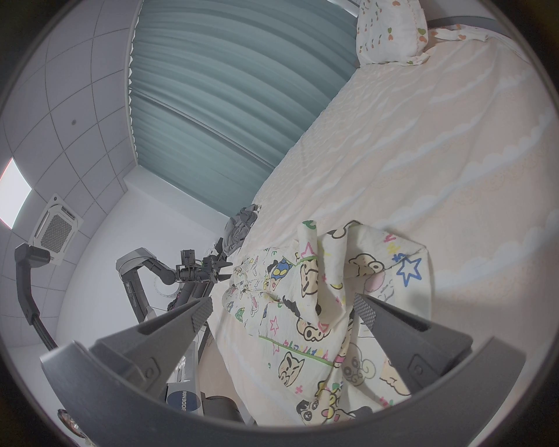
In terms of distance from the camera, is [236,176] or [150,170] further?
[150,170]

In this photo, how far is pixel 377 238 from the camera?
12.0 centimetres

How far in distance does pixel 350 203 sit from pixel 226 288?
72.3 centimetres

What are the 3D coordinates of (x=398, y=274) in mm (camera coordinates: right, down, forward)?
(103, 44, 105)

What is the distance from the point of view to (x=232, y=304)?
0.448 metres

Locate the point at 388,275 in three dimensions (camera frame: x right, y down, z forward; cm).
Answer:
(10.0, 4.7, 11.5)

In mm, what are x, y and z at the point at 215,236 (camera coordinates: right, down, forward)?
(-1216, 242, 2751)

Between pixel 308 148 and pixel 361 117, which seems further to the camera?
pixel 308 148

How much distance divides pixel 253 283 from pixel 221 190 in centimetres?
223.0

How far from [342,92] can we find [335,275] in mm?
1020

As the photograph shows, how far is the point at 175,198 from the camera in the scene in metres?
2.527

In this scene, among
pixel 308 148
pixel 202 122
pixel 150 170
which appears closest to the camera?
pixel 308 148

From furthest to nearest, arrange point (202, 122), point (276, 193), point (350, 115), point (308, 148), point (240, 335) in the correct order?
point (202, 122), point (276, 193), point (308, 148), point (350, 115), point (240, 335)

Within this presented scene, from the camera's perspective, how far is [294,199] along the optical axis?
0.463m

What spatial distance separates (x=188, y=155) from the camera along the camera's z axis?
1.873 m

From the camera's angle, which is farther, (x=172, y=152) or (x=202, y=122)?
(x=172, y=152)

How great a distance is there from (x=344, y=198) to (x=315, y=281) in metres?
0.150

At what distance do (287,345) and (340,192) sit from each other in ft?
0.793

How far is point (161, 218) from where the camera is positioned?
2.341 meters

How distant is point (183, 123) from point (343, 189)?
2149 mm

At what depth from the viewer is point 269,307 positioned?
0.225 m

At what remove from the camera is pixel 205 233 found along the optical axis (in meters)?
2.684

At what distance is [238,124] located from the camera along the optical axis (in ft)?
4.648
